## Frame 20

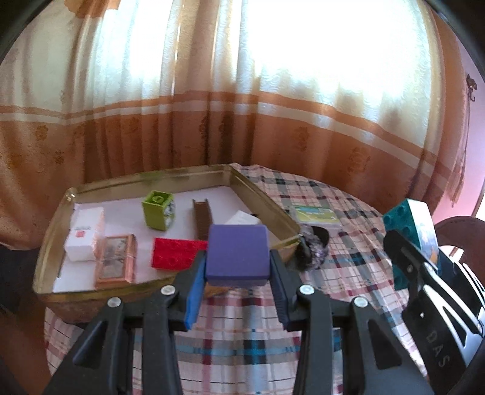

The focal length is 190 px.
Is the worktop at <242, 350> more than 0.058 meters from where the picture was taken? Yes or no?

Yes

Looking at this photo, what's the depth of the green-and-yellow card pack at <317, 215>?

0.268 meters

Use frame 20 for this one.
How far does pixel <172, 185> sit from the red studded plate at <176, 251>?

0.157 meters

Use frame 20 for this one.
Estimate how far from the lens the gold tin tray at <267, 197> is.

0.248 meters

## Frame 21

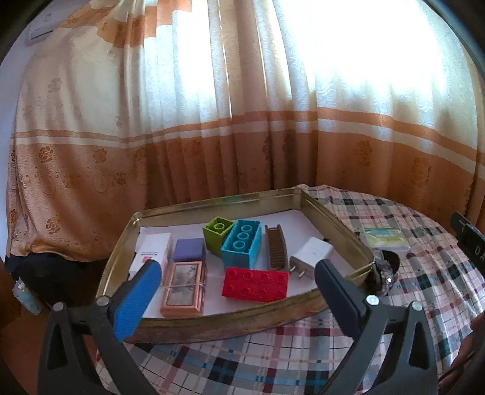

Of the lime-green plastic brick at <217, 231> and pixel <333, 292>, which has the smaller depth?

Pixel <333, 292>

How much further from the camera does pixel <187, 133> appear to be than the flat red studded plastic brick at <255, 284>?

0.621 meters

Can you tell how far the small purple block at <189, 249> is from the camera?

0.228 meters

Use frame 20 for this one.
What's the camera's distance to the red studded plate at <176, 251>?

0.169 meters

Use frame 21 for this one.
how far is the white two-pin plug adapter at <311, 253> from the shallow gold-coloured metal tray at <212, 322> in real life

0.135 meters

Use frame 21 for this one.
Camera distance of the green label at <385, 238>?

0.201 meters

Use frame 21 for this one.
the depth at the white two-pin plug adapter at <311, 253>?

0.200 meters

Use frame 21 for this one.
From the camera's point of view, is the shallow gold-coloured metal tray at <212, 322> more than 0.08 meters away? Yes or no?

Yes

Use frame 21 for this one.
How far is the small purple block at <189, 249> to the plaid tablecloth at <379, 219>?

0.334 meters

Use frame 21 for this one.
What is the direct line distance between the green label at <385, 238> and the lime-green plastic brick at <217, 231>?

0.239 meters

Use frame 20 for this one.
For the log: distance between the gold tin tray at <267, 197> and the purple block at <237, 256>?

0.152 meters

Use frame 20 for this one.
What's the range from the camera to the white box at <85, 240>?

0.154 meters

